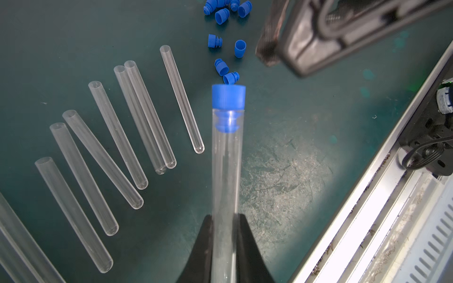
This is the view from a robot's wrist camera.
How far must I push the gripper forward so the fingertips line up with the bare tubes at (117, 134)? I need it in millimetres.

125

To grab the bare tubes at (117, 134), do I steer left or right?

left

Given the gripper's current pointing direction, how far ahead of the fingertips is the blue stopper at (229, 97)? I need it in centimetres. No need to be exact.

1

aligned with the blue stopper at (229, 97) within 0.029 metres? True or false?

false

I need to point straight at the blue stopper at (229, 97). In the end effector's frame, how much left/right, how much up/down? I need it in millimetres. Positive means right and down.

2, -71

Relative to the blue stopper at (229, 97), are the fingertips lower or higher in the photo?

lower

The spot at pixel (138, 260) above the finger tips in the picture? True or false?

false

